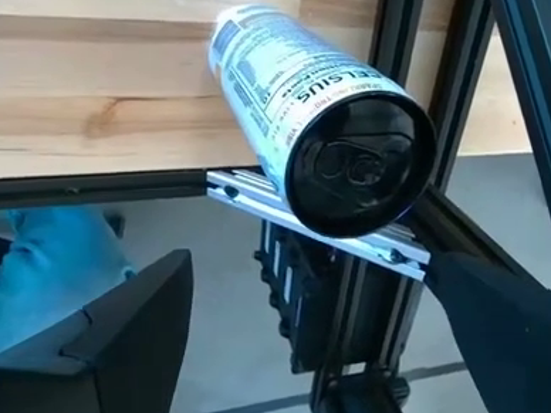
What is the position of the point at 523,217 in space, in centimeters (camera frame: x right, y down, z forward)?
(65.5, 3.0, 120.0)

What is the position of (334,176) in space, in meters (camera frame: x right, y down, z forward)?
(0.020, -0.010, 0.154)

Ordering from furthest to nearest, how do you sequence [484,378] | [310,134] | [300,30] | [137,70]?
[137,70]
[300,30]
[310,134]
[484,378]

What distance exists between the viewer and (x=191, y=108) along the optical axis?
0.934 feet

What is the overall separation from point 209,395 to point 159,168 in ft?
3.85

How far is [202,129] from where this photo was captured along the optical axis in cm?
29.4

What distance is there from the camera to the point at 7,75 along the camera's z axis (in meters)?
0.25

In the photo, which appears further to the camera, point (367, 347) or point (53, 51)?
point (367, 347)

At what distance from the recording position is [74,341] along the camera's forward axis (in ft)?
0.21

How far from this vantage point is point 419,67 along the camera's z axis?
29.9 centimetres

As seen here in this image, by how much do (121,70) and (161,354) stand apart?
8.54 inches

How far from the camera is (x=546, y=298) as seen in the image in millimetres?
78

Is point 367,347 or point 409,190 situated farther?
point 367,347

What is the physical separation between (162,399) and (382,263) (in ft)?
0.67

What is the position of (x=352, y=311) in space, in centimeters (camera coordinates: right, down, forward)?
(6.8, 9.1, 40.3)

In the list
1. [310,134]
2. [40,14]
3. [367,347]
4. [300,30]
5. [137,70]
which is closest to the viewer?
[310,134]

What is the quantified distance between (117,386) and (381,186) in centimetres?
11.8

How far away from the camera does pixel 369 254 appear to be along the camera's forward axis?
0.903 ft

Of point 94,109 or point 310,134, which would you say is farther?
point 94,109

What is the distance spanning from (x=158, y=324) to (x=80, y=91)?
22.0cm

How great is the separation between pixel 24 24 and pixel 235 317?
1012mm

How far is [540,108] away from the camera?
173mm

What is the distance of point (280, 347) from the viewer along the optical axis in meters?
1.30
